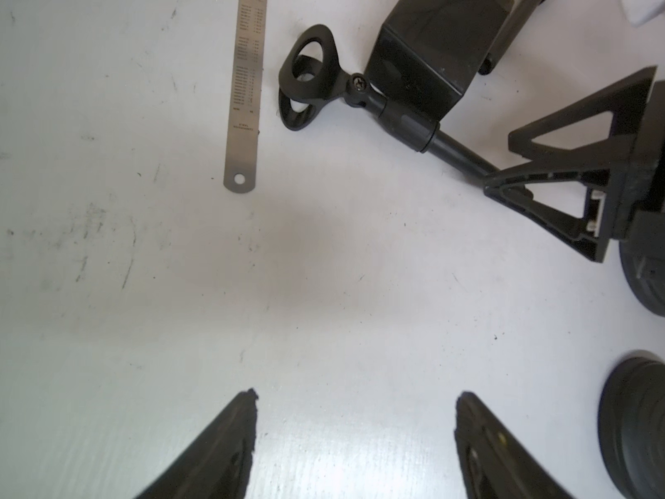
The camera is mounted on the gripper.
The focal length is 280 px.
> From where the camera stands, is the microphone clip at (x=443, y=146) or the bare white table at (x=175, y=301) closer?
the bare white table
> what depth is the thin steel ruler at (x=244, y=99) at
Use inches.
7.8in
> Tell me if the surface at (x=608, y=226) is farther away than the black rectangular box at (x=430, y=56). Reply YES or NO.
NO
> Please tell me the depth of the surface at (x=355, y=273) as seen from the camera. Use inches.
7.7in
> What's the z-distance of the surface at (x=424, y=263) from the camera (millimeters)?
206mm
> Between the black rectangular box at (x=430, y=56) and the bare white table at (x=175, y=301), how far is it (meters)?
0.217m
